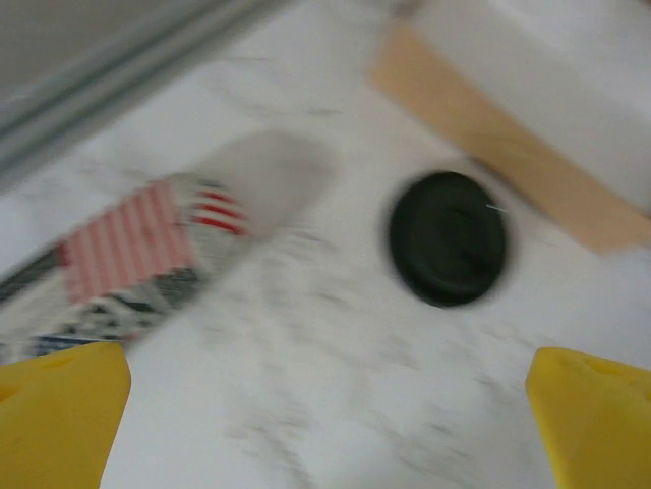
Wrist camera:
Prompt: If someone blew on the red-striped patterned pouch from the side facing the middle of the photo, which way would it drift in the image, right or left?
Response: Left

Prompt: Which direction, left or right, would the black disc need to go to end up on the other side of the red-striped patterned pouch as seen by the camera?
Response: Left

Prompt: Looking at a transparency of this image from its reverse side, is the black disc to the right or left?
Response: Left

